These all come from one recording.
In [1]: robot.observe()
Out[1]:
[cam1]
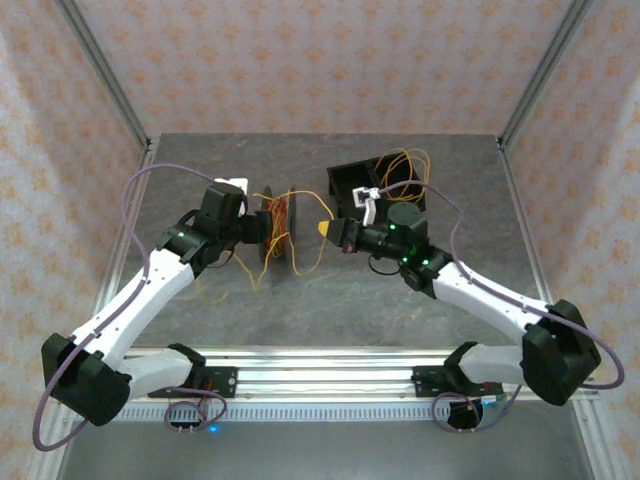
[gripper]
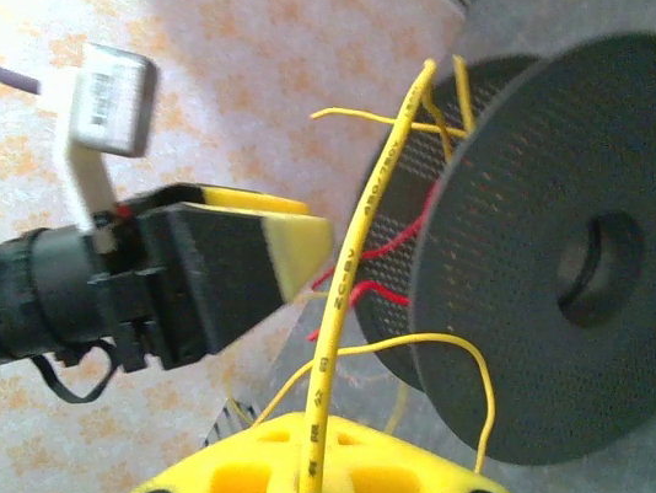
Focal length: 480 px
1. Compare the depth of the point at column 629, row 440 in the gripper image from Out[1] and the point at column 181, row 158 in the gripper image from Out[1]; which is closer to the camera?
the point at column 629, row 440 in the gripper image from Out[1]
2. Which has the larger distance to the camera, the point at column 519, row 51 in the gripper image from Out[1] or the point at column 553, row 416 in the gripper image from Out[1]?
the point at column 519, row 51 in the gripper image from Out[1]
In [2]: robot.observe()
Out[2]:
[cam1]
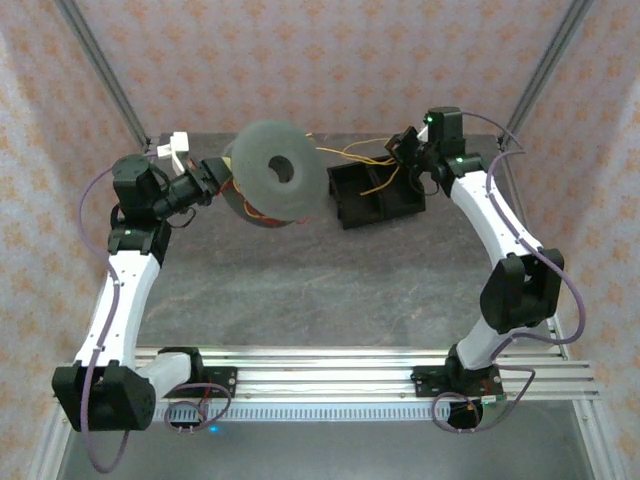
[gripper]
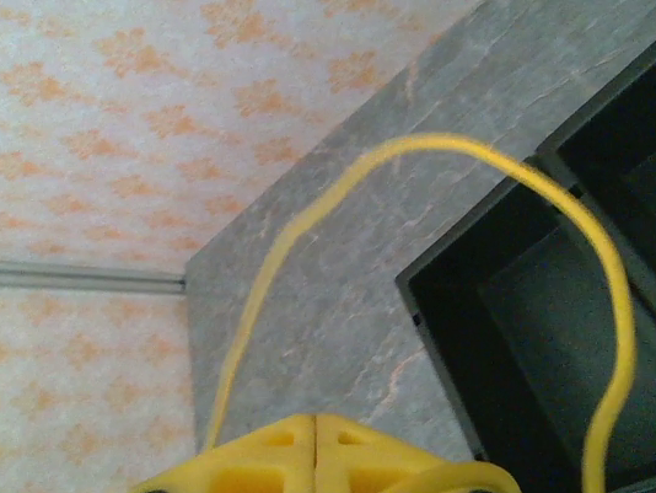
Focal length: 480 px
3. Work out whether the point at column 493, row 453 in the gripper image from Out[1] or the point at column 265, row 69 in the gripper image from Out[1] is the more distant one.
the point at column 265, row 69 in the gripper image from Out[1]
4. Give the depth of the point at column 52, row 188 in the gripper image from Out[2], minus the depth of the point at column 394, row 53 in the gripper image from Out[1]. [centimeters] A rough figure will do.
-18 cm
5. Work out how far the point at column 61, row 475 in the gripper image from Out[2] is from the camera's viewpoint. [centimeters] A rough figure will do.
approx. 68 cm
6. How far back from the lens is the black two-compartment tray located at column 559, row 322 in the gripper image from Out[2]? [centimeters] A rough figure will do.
approx. 31 cm
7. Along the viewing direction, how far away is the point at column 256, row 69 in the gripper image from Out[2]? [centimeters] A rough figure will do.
approx. 44 cm
